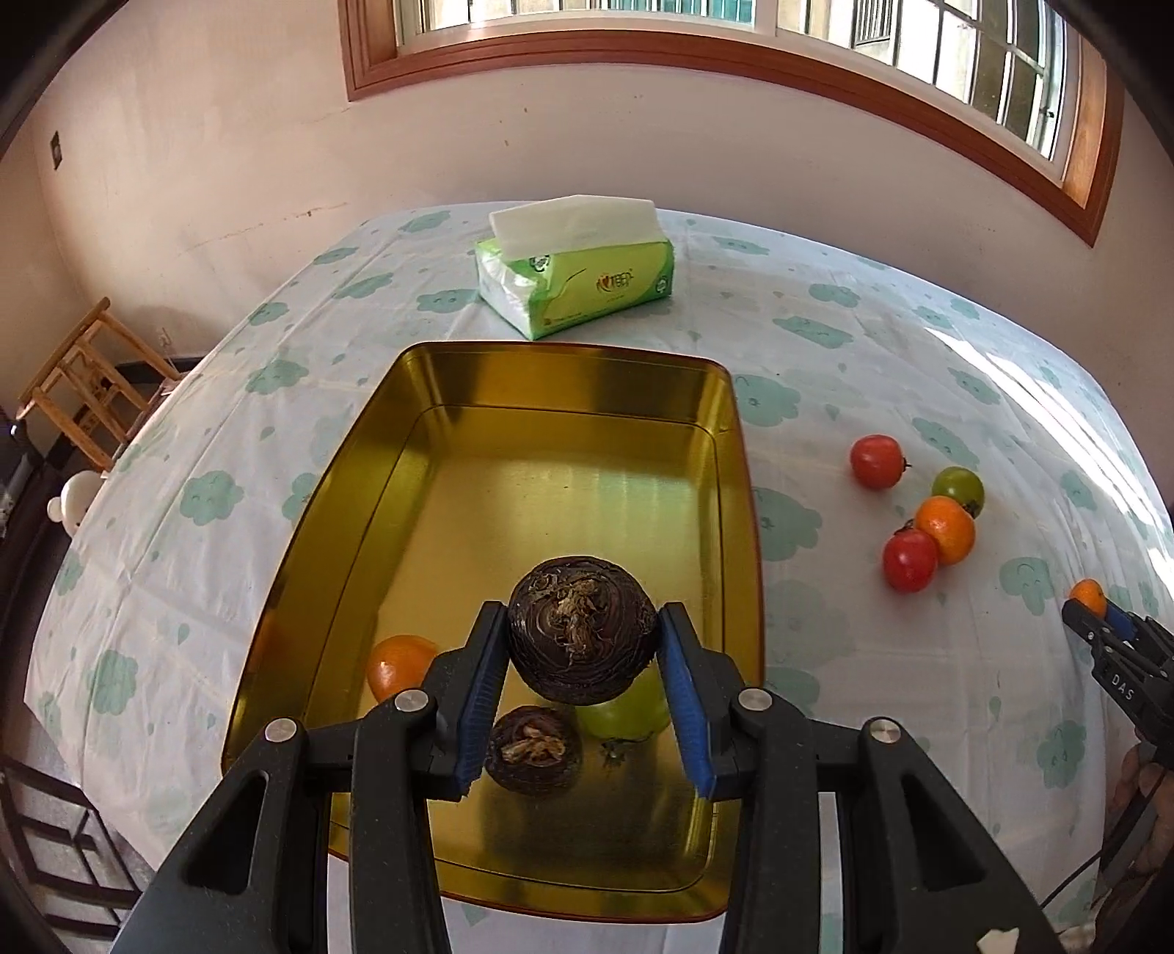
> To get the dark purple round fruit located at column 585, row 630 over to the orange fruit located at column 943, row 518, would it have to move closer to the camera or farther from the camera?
farther
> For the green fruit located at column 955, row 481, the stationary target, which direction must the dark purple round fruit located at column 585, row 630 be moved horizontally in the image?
right
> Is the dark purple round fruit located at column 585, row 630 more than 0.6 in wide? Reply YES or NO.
YES
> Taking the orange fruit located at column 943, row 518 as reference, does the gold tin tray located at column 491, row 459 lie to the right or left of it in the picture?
left
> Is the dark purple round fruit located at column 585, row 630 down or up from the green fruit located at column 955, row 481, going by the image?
down
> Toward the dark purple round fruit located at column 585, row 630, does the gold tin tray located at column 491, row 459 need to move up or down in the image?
down
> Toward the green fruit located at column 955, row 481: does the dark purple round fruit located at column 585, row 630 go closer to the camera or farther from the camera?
farther
